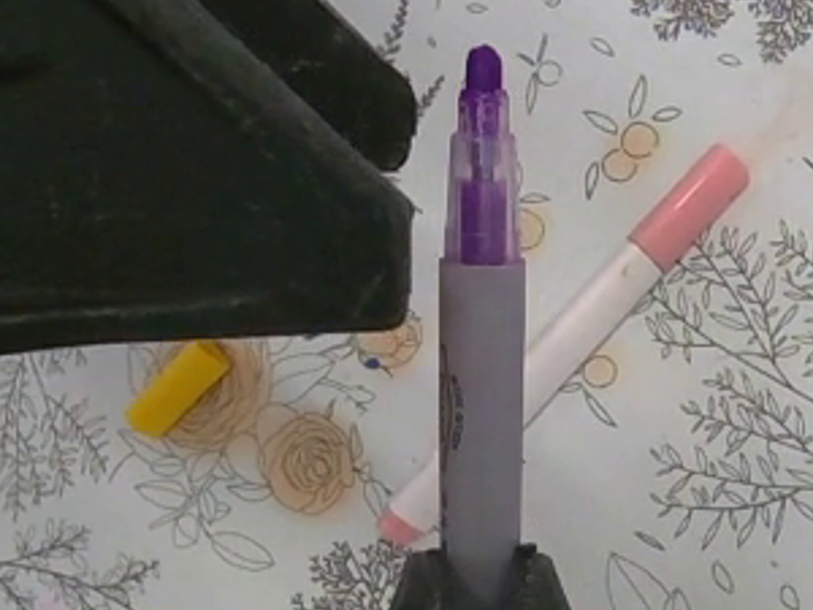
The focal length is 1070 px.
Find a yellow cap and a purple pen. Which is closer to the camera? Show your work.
Yellow cap: pixel (201, 364), depth: about 28.7 cm
Purple pen: pixel (483, 307), depth: about 13.3 cm
Comparison: 13.3 < 28.7
Closer to the camera: purple pen
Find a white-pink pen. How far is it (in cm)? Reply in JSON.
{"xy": [719, 180], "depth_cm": 24.8}
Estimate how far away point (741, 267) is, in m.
0.25
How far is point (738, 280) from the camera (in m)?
0.25
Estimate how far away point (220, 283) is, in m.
0.09
